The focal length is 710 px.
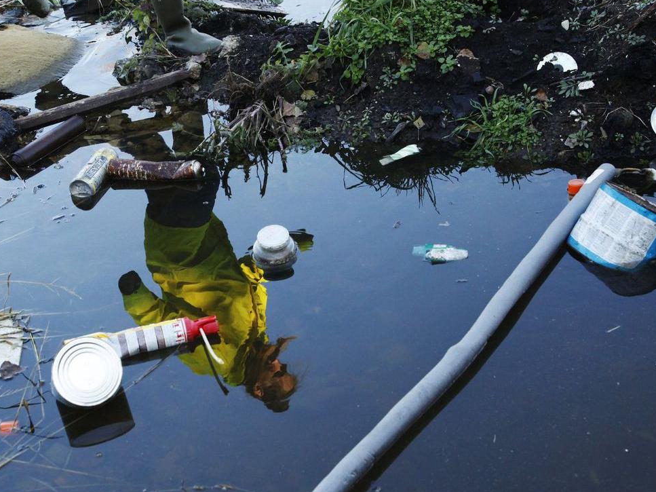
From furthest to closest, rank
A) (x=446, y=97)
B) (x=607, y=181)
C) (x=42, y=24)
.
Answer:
(x=42, y=24) → (x=446, y=97) → (x=607, y=181)

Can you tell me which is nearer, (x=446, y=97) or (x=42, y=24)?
(x=446, y=97)

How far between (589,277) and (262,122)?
235 cm

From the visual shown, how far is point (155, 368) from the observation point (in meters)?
3.19

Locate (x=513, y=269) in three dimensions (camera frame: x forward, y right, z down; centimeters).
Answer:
(360, 92, 12)

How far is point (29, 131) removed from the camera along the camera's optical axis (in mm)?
5077

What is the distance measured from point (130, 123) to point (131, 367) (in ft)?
8.29

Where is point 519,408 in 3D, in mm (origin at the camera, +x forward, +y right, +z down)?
(2979, 786, 669)

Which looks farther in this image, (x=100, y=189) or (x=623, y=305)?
(x=100, y=189)

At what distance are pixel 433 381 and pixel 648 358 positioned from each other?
3.27ft

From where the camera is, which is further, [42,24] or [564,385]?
[42,24]

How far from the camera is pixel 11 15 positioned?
6855 millimetres

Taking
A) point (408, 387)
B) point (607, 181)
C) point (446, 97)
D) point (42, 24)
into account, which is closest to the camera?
point (408, 387)

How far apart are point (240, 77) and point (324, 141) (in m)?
0.83

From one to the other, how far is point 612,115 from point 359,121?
1.59 metres

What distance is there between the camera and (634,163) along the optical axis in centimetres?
446

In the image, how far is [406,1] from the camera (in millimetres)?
5179

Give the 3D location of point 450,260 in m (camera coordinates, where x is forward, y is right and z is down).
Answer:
(3.72, 0.63, 0.07)

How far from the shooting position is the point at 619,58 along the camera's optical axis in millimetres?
4685

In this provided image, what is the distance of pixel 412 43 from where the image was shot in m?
4.97

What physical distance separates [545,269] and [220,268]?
167 cm

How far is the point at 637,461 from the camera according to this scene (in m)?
2.78

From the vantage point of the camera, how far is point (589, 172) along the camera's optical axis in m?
4.43
